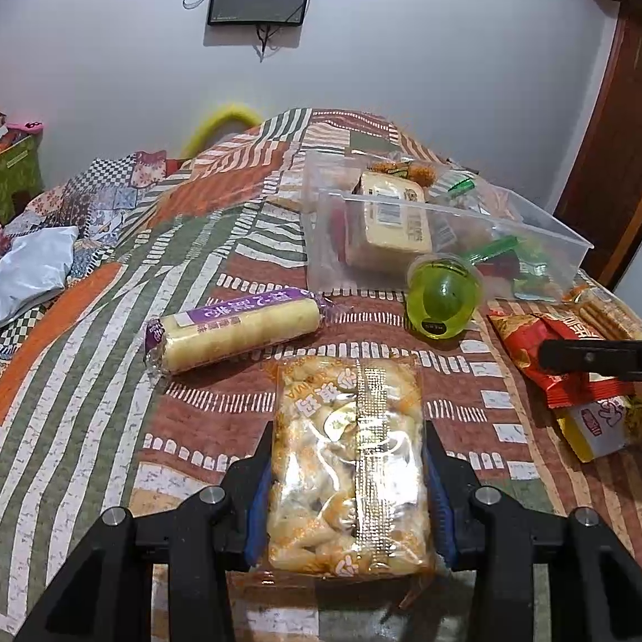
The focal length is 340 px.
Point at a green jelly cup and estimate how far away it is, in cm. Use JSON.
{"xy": [442, 301], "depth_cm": 20.6}
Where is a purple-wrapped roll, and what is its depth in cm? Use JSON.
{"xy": [237, 332], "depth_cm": 17.2}
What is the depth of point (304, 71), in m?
1.13
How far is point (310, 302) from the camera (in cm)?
20.1
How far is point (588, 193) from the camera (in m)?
1.67
